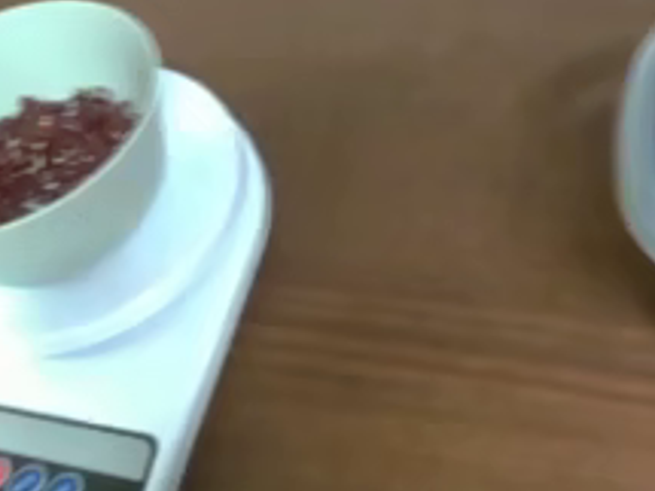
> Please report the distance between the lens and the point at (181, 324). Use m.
0.348
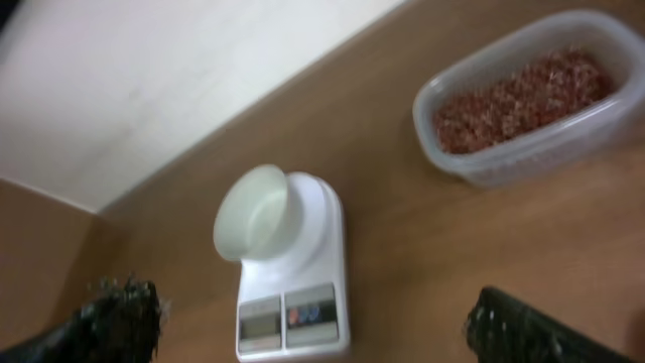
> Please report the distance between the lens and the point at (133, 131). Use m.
0.770
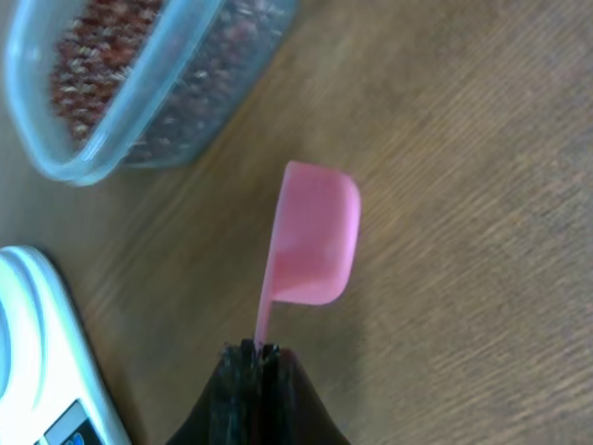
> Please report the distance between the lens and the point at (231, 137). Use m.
0.221
